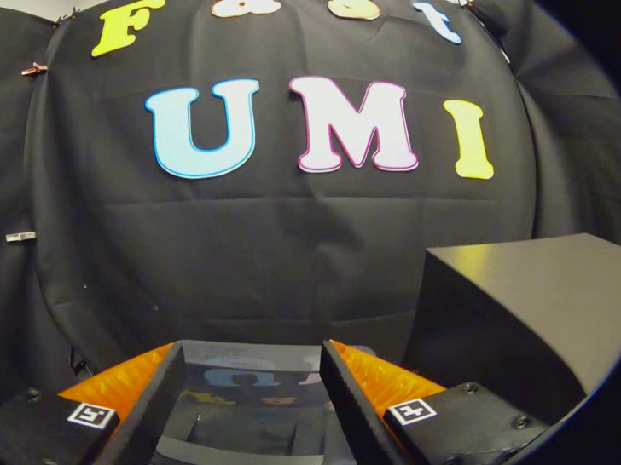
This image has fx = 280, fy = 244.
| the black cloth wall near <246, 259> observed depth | 0.733 m |
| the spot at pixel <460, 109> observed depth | 0.737 m |
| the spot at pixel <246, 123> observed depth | 0.679 m |
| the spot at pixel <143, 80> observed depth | 0.608 m |
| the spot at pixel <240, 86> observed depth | 0.658 m |
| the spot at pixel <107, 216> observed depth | 0.650 m |
